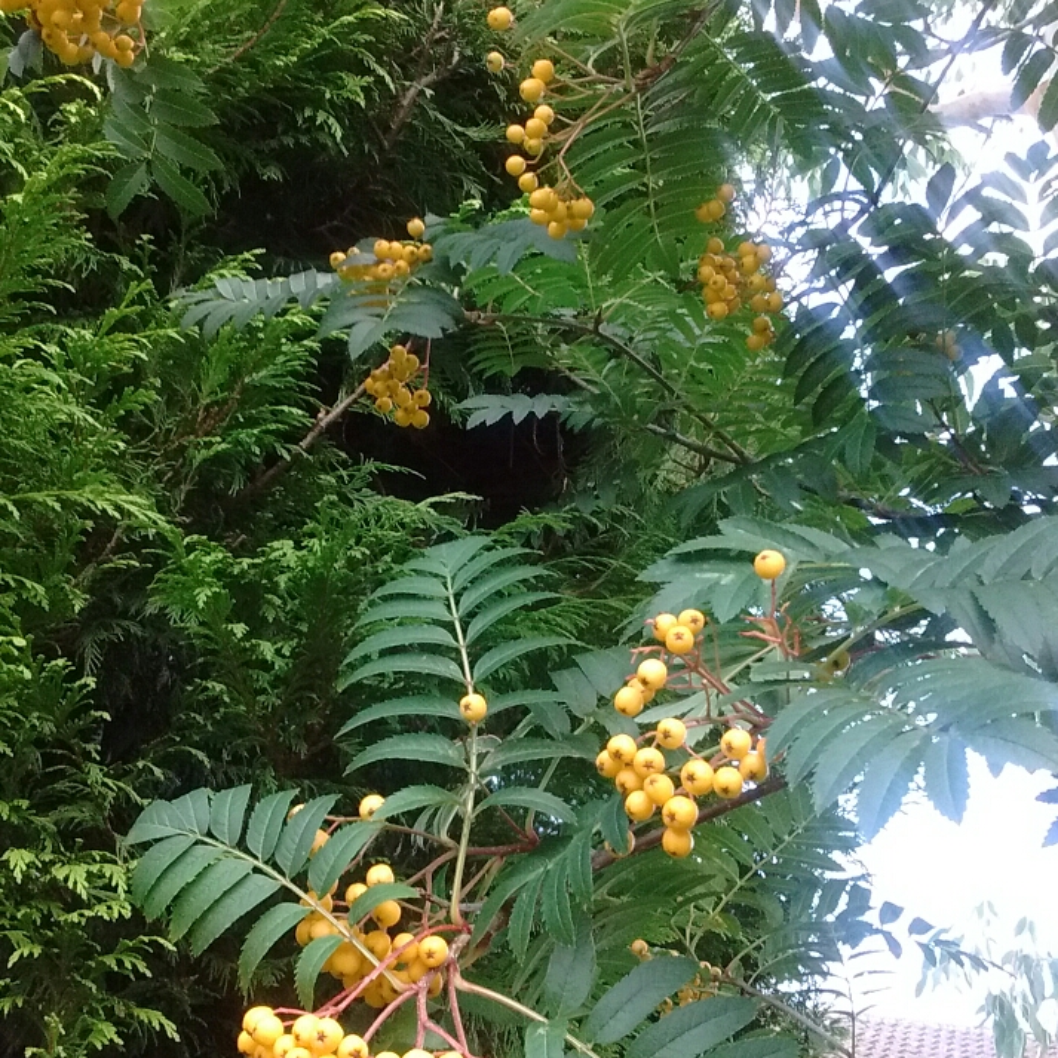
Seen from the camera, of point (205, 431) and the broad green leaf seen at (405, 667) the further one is point (205, 431).
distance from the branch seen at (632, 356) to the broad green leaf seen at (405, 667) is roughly 209 mm
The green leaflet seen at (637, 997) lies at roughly 419 mm from the camera.
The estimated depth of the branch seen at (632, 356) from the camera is 609 mm.
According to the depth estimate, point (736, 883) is 558 mm from the camera.
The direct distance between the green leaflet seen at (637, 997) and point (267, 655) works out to 223 mm.
